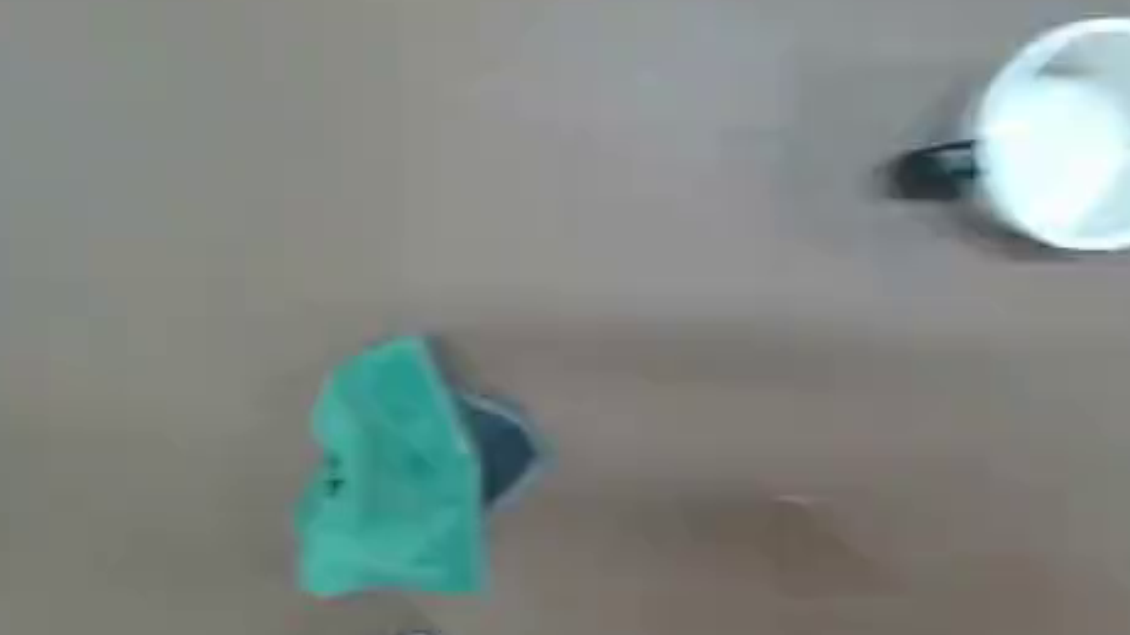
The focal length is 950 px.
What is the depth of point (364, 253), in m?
0.504
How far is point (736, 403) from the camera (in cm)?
51.3
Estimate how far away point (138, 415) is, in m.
0.531
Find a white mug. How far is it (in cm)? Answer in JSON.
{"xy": [1094, 148], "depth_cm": 45.9}
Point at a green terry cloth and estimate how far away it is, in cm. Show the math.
Position in the image: (390, 516)
Opposite edges: (388, 342), (392, 584)
Apparent size = √((392 - 388)² + (584 - 342)²) = 242 px
Real size ≈ 13.6 cm
Depth = focal length × real size / apparent size = 950 × 13.6 / 242 = 53.4 cm
